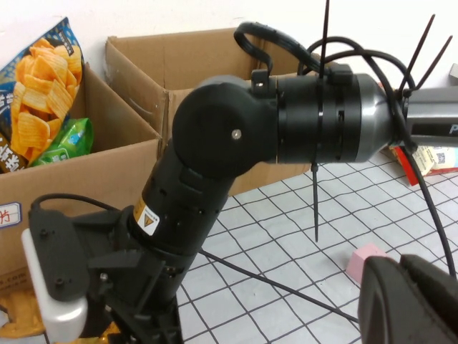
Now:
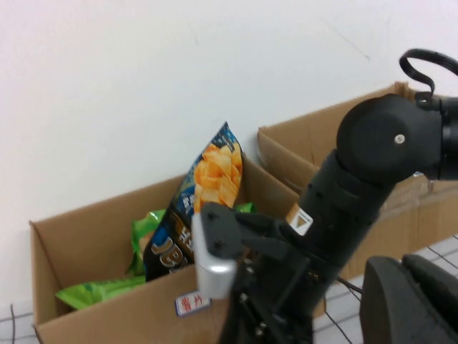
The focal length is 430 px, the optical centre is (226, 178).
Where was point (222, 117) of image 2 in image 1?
[65, 13]
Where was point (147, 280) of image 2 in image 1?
out of view
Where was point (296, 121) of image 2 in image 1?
[152, 39]
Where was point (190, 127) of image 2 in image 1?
[23, 16]
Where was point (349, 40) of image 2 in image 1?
out of view
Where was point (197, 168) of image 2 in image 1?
[21, 62]
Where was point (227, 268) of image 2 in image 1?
moved
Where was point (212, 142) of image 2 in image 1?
[44, 36]
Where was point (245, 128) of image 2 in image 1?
[92, 34]
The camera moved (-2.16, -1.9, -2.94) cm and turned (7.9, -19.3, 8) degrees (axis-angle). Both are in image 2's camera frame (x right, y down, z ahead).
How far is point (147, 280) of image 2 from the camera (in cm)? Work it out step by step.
Match in image 1: out of view, so can't triangulate
Depth by eye ~ 43.3 cm
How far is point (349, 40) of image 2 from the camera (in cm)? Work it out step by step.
Match in image 1: out of view, so can't triangulate
Depth by eye ~ 66.2 cm
